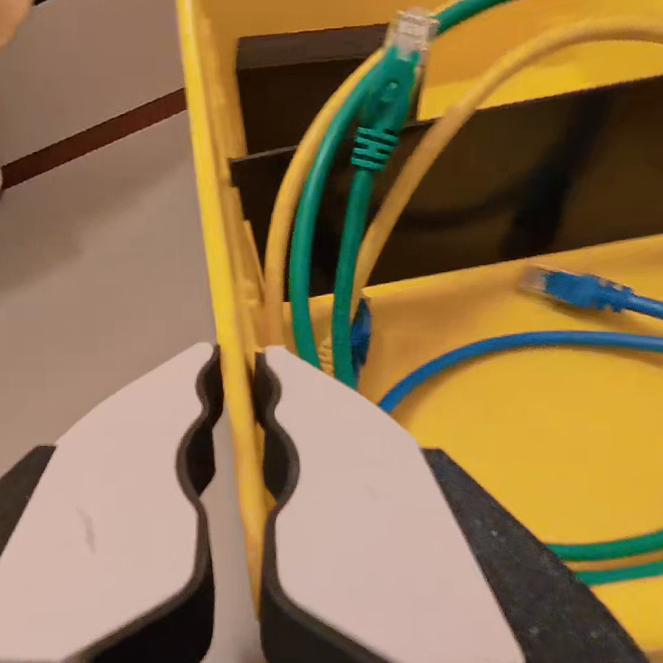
As far as I can tell, pixel (556, 586) is 7.4 cm from the camera.
A straight line from pixel (481, 494) to pixel (556, 586) would be 1.7 cm long.
The distance from the camera to pixel (370, 476) comes out to 8.9 cm.
The camera is separated from pixel (154, 520) by 7.5 cm.
As far as I can tell, pixel (534, 176) is 22.9 cm from the camera.
Relative to the camera, pixel (642, 524) sits at a depth of 20.0 cm.
From the lens, pixel (569, 42) is about 19.2 cm away.
